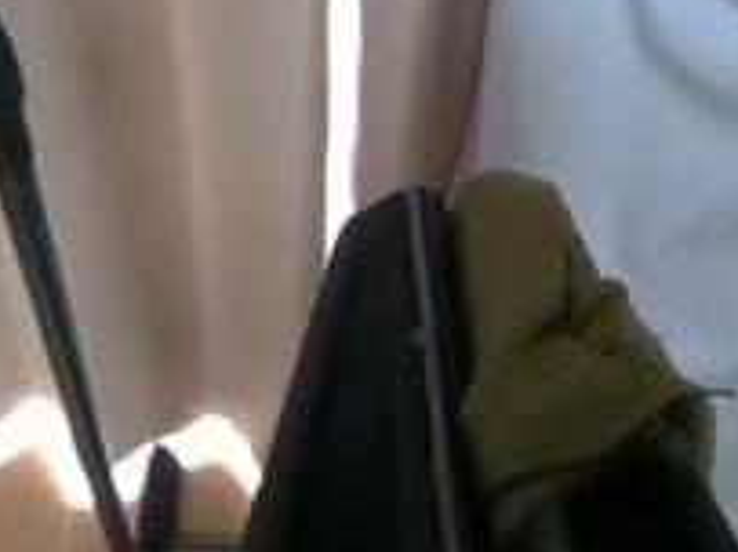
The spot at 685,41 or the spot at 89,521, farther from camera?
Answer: The spot at 89,521.
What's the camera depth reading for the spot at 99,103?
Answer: 874 mm.
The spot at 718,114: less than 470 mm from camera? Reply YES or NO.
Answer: NO.
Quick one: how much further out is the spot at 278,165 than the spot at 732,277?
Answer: 264 mm.
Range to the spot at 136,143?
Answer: 928 mm.
